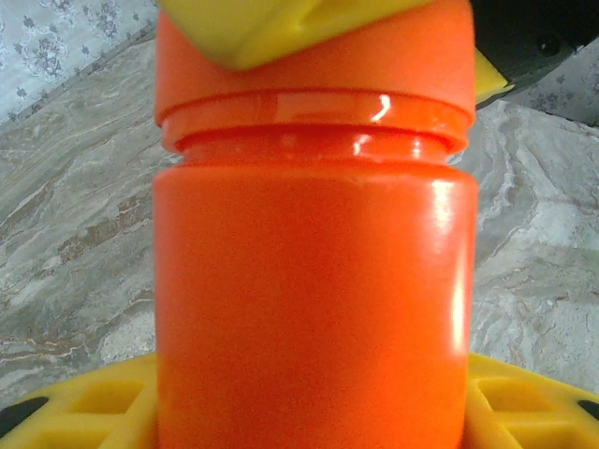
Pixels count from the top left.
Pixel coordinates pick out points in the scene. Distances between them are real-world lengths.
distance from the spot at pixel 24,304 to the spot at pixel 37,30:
14.4 in
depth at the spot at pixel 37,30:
18.5 in
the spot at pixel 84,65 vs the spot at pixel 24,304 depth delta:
8.5 in
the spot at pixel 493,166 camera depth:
18.1 in
